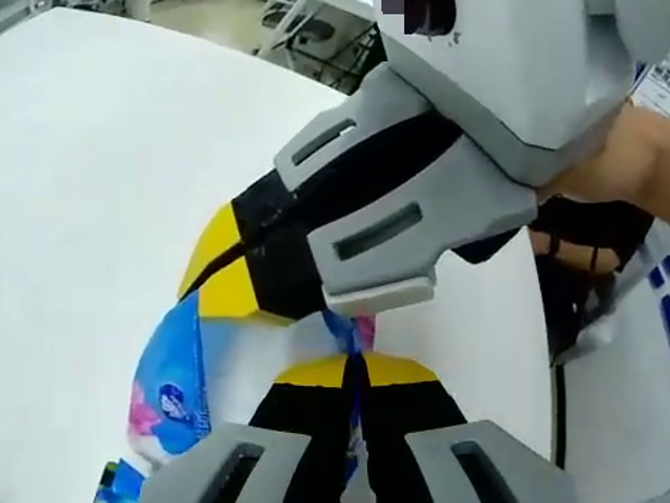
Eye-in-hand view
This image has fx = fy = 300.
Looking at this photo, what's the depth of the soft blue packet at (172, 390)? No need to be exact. Around 0.09 m.
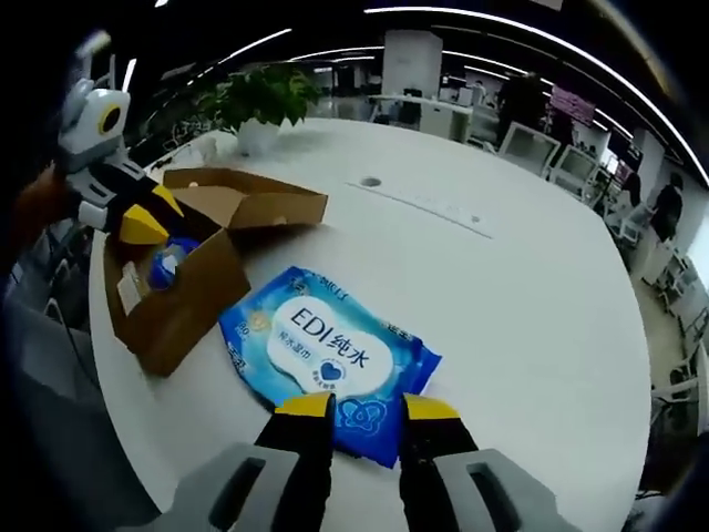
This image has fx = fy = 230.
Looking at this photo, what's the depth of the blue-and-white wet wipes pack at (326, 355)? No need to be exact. Around 0.17 m.
